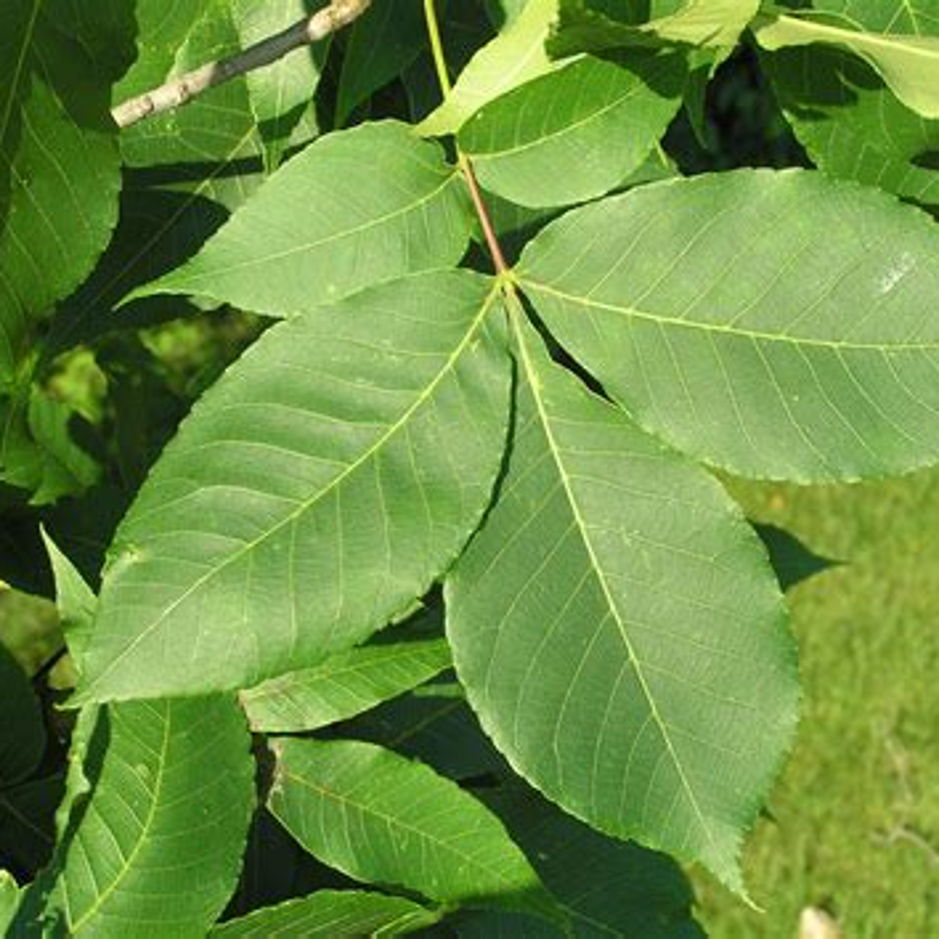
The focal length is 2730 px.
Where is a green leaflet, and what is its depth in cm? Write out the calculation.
Pixel: (622, 629)
Opposite edges: (515, 316), (738, 889)
Apparent size = √((738 − 515)² + (889 − 316)²) = 615 px
Real size ≈ 13.5 cm
Distance = focal length × real size / apparent size = 2730 × 13.5 / 615 = 59.9 cm
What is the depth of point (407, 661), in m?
0.719
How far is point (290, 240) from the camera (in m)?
0.620
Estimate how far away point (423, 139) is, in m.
0.644
